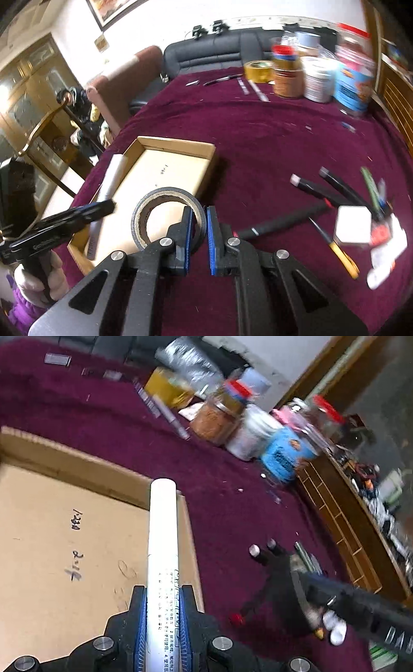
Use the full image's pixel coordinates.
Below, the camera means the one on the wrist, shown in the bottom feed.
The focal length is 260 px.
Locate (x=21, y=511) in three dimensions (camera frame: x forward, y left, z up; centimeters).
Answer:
(17.2, 15.1, -0.3)

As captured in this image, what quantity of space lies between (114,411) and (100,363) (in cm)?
22.5

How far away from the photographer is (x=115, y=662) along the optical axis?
6.3 centimetres

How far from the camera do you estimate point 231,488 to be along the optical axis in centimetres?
43.1

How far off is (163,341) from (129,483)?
1.271 meters

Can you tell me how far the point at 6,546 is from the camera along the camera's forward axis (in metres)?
0.146

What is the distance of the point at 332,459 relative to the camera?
1.199 m

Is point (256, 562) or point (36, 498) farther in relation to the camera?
point (256, 562)

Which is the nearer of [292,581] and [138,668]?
[138,668]

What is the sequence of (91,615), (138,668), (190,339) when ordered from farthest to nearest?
1. (190,339)
2. (91,615)
3. (138,668)

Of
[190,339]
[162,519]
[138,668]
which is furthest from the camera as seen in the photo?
[190,339]

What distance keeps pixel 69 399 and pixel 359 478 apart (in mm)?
1241

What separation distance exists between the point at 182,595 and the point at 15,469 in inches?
7.92

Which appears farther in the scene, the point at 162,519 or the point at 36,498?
the point at 36,498

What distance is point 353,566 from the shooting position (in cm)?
98.3

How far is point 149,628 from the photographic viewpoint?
9.1 cm

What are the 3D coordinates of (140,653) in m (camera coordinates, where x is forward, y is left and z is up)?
(0.073, 0.021, -0.049)

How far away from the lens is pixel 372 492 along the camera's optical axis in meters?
1.025

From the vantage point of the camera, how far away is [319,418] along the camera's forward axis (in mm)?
492

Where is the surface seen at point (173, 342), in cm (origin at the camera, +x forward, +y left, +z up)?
(118.8, 13.6, 87.9)

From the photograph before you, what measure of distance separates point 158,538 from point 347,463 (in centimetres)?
142.4

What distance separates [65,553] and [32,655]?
0.086m

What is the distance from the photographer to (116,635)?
3.00 inches
